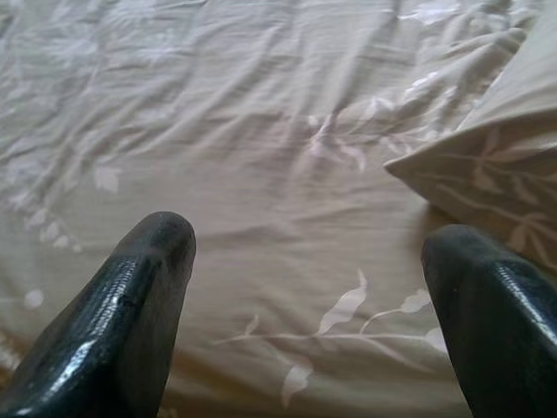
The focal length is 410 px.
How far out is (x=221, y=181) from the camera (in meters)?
0.44

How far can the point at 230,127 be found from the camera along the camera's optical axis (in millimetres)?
474

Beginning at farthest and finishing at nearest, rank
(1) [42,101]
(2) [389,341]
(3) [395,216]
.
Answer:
(1) [42,101] > (3) [395,216] > (2) [389,341]

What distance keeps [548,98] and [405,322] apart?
0.22m

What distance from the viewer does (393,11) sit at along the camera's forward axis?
0.54 meters

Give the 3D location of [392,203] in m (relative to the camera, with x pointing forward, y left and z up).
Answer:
(0.410, -0.117, 0.006)

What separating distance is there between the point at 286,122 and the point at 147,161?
0.17m

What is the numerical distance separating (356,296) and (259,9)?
0.43 m

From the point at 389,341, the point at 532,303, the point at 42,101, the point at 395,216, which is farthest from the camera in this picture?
the point at 42,101

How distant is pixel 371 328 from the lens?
35.8 cm

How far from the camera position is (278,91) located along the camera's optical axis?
1.614ft

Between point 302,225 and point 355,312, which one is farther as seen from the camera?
point 302,225

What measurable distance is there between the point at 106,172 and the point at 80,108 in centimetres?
11.4

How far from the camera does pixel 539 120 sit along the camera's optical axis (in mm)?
309

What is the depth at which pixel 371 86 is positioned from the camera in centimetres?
48.0

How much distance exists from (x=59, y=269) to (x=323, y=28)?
17.24 inches

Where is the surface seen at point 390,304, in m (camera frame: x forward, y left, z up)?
(0.365, -0.103, -0.088)

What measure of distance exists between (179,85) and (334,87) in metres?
0.20

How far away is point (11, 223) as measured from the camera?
444mm

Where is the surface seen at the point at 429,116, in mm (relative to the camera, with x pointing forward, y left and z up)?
(447, -169, 103)

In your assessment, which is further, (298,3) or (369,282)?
(298,3)

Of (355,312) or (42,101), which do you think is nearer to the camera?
(355,312)

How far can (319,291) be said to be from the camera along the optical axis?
0.38 meters
